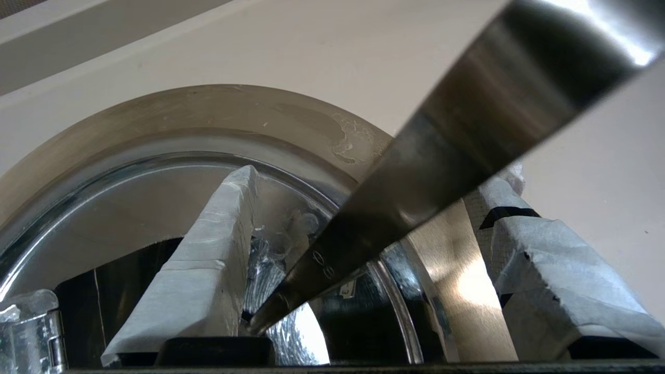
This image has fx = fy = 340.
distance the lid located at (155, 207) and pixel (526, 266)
~15.5 centimetres
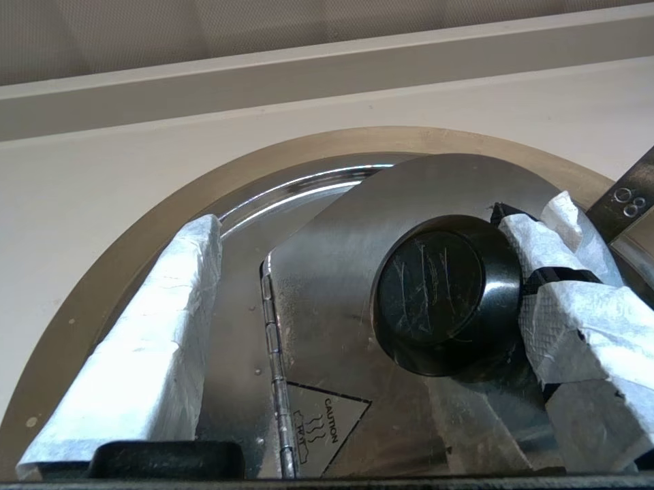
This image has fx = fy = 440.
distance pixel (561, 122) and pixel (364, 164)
~11.9 centimetres
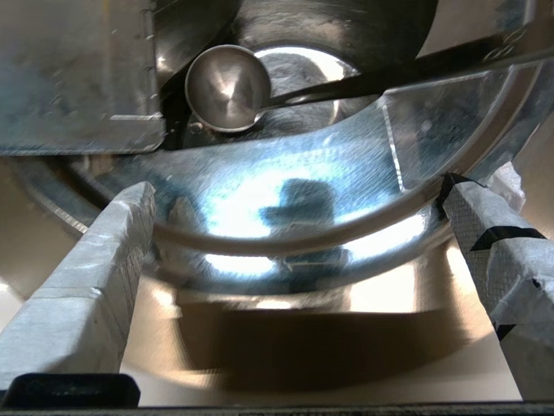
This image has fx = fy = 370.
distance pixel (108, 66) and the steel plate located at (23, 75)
~2.9 centimetres
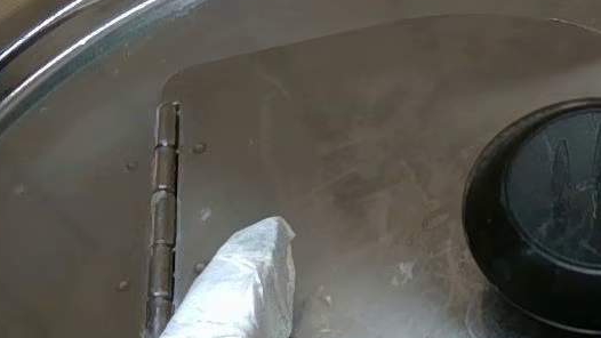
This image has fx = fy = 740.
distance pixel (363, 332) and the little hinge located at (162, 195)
~5.4 centimetres
